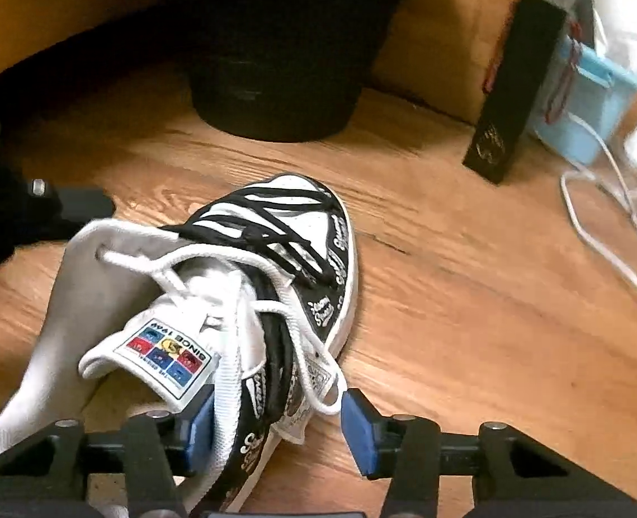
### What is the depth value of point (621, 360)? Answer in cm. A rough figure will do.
I'd estimate 29 cm.

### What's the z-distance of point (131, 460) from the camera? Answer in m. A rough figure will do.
About 0.07 m from the camera.

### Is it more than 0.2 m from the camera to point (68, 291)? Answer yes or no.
no

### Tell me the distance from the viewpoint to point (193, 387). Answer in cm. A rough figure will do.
Looks like 12 cm.

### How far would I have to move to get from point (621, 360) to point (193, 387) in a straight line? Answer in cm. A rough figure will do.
~36 cm

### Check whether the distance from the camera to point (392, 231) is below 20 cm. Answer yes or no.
no

